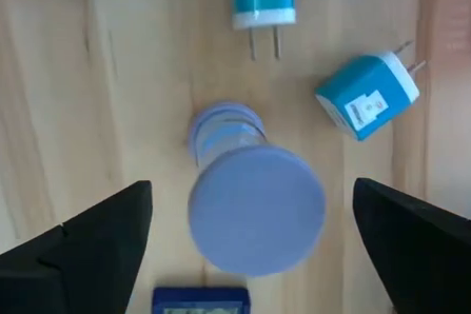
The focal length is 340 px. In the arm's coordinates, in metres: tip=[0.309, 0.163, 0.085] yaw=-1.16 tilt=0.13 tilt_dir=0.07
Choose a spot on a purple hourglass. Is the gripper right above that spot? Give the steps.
Purple hourglass: at (255, 205)
Spot straight below the gripper: (261, 197)
Error right in the image ≈ -0.002 m
Error up in the image ≈ -0.002 m
Image right, in the arm's axes = (cos(yaw), sin(yaw)) = (cos(-1.16), sin(-1.16)) = (0.399, -0.917)
Image up, in the arm's axes = (-sin(yaw), cos(yaw)) = (0.917, 0.399)
Move = error right · image right + error up · image up = -0.002 · (0.399, -0.917) + (-0.002) · (0.917, 0.399) = (-0.003, 0.001) m
New position = tip + move = (0.309, 0.163) + (-0.003, 0.001) = (0.306, 0.164) m
Distance to move = √((-0.003)² + 0.001²) = 0.003 m
Lined up (within 0.02 m)? 0.003 < 0.02, so yes
